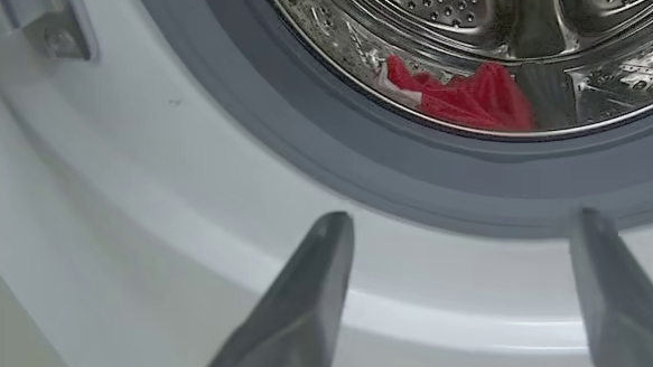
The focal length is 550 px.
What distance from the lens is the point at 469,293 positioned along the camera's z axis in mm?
329

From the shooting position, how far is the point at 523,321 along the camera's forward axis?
327 millimetres

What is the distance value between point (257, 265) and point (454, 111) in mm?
160

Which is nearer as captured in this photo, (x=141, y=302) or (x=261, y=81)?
(x=261, y=81)

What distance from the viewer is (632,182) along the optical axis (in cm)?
25.5

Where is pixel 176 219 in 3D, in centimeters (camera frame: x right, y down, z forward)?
(-8.0, 2.1, 33.7)

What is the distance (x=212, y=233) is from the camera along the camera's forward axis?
342 millimetres

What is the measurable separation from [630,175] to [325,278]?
225mm

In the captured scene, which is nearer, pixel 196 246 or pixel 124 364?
pixel 196 246

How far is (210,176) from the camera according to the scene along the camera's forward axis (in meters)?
0.322

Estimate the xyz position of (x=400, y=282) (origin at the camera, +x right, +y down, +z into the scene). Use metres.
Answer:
(0.044, 0.061, 0.338)

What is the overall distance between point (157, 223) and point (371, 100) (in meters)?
0.141

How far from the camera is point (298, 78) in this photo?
1.025ft

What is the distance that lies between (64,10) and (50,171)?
87mm

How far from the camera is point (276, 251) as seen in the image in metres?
0.347

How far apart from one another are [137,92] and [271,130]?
0.066 m

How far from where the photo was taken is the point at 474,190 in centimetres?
28.9

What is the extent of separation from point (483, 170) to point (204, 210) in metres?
0.159

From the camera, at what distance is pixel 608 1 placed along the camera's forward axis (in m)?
0.559

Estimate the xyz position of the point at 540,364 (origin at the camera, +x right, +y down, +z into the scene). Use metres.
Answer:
(0.131, 0.114, 0.326)
